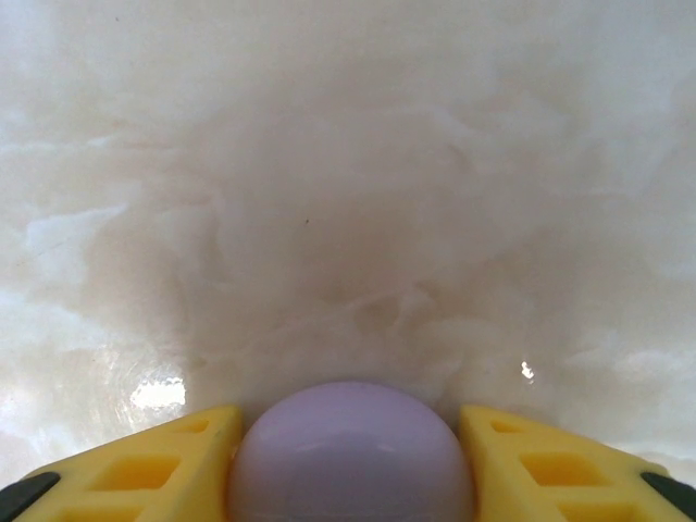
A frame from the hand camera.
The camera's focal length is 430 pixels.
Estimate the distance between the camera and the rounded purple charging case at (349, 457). ~79 millimeters.
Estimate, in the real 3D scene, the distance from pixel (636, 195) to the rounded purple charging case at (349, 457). ~72 millimeters.
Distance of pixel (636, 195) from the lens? ~79 millimeters.
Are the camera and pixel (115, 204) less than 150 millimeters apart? Yes.
